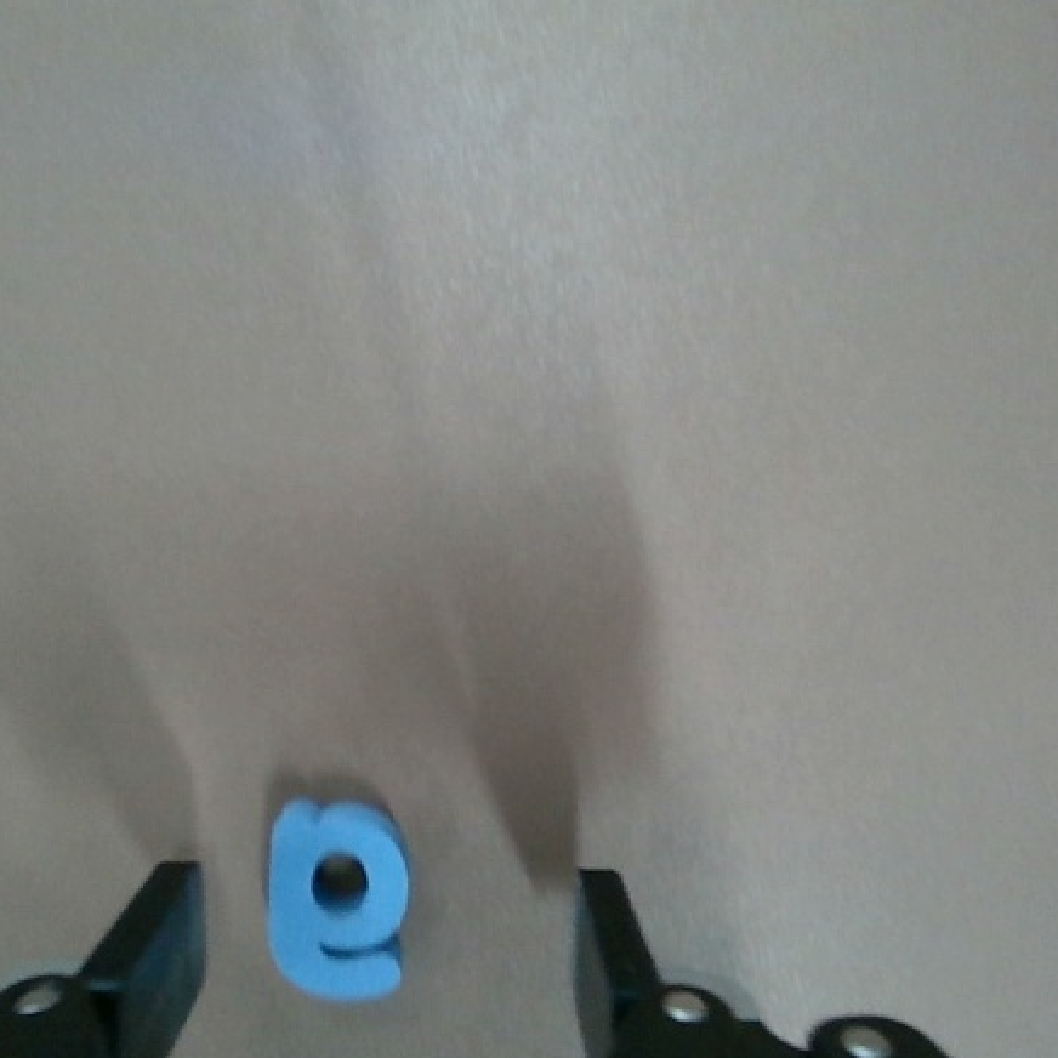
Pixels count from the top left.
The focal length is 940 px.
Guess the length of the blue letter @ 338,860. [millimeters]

34 millimeters end to end.

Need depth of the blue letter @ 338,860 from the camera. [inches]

The depth is 6.5 inches.

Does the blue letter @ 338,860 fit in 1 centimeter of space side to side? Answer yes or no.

No

